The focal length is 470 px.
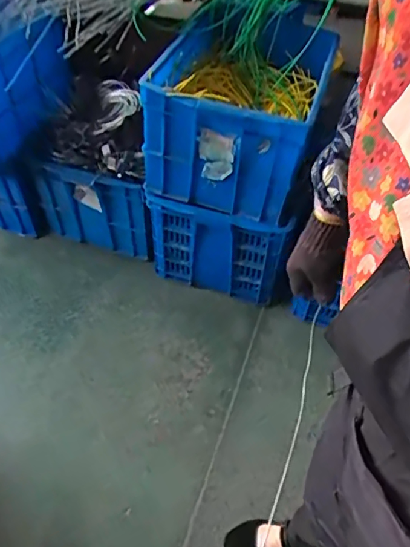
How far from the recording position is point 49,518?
1053mm

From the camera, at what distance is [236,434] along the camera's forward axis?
3.952 ft

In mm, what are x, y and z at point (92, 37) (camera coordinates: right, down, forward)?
(-249, -521, 1046)

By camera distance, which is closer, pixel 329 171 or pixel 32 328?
pixel 329 171

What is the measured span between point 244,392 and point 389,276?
3.514 ft

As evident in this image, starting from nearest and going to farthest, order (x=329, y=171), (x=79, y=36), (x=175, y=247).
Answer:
(x=329, y=171) → (x=79, y=36) → (x=175, y=247)

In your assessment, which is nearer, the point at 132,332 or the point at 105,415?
the point at 105,415

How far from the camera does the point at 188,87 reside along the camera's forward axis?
1.17 metres

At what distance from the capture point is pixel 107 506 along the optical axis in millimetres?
1082

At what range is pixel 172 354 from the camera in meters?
1.31

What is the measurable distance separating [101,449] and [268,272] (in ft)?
2.07

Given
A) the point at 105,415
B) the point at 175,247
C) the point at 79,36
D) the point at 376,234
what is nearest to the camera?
the point at 376,234

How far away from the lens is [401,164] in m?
0.24

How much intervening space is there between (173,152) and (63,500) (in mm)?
833

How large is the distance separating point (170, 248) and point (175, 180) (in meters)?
0.24

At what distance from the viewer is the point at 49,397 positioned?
1.21m

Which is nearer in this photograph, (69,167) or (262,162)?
(262,162)

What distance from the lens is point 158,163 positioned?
1138mm

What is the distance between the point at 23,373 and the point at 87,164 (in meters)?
0.58

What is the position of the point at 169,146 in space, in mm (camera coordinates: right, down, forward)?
(-81, -290, 1081)

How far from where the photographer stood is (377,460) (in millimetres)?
360

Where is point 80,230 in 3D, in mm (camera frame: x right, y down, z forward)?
(-378, -132, 1442)

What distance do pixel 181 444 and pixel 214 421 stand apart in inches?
4.05
